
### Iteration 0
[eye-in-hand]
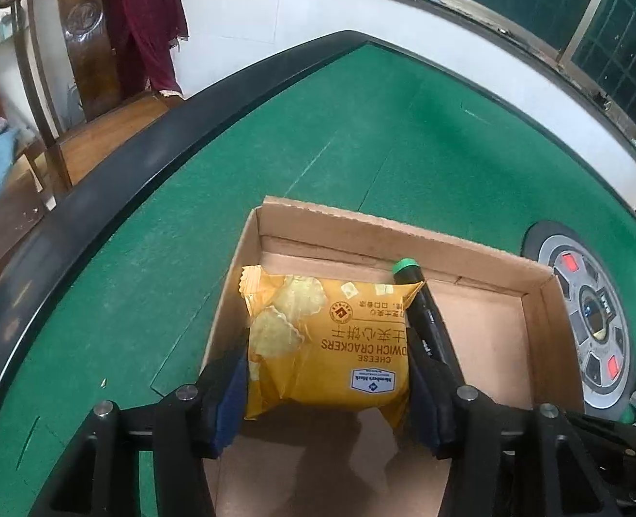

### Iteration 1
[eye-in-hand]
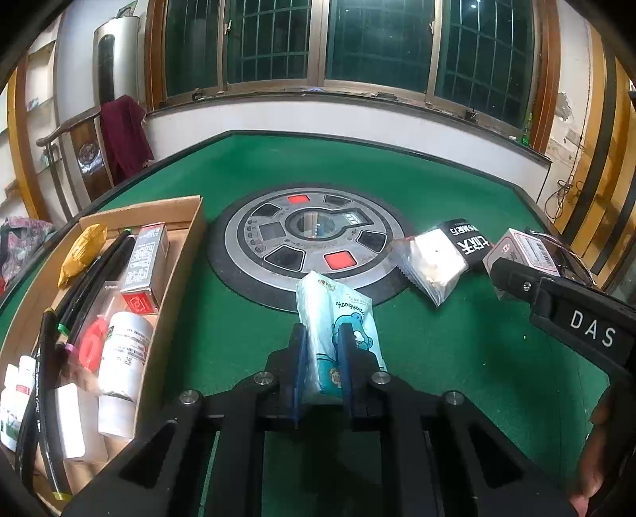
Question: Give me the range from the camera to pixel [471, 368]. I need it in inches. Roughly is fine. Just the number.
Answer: 5

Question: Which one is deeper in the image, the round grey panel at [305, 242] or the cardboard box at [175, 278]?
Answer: round grey panel

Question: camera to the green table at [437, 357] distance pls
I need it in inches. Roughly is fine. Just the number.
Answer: 6

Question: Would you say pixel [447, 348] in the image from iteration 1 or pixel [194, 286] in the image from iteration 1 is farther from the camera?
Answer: pixel [194, 286] in the image from iteration 1

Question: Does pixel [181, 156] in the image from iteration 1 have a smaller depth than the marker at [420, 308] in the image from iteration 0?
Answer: No

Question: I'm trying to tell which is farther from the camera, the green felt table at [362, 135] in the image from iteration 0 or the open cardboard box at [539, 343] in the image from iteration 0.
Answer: green felt table

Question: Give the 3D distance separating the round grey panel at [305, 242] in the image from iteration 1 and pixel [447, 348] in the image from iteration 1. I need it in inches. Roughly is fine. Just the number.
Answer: 6

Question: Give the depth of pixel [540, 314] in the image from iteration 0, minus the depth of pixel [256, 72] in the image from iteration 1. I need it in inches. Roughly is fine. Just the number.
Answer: -38

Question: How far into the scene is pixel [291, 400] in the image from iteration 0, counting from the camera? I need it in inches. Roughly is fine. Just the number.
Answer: 4

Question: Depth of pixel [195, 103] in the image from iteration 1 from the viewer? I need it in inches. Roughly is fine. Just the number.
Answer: 45

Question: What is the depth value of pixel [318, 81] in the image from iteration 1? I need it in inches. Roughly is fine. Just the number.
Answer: 41

